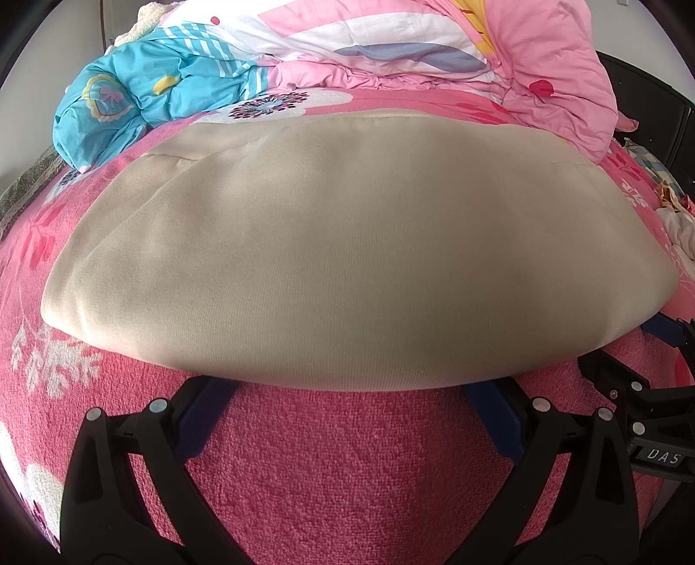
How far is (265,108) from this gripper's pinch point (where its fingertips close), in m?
0.348

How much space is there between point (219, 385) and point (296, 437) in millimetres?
33

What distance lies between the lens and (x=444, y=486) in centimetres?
7.0

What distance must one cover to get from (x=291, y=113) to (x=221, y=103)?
18.9 centimetres

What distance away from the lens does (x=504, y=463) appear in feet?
0.237

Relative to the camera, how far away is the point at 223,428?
0.080 m

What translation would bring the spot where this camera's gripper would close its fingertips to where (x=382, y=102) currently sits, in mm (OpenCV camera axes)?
(43, -280, 179)

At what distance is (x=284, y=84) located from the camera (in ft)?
1.210

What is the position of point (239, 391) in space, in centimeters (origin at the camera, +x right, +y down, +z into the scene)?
(-4.2, 4.2, 9.0)

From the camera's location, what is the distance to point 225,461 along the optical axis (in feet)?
0.239

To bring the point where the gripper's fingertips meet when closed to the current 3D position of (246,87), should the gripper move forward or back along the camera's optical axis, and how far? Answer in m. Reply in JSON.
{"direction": "forward", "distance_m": 0.224}

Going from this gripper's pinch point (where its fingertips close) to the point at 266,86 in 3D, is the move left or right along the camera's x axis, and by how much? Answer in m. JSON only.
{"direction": "left", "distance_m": 0.148}

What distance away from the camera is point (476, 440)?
3.14 inches

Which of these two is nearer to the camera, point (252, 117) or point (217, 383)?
point (217, 383)

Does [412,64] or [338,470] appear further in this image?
[412,64]

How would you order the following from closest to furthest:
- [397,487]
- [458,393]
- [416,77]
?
[397,487]
[458,393]
[416,77]

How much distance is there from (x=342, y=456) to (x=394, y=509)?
0.027m

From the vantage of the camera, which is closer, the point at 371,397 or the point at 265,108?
the point at 371,397

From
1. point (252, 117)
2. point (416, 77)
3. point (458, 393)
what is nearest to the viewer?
point (458, 393)

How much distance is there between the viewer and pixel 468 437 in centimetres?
8.1

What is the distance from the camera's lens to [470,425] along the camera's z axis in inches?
3.29

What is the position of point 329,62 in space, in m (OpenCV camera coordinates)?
(-0.037, -0.373, 0.345)

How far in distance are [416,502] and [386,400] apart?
4.1 centimetres

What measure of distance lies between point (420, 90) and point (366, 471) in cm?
52.0

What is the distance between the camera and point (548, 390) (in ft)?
0.286

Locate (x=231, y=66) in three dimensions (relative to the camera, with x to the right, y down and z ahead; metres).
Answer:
(-0.207, -0.373, 0.318)

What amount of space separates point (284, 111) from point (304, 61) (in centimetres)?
17.7
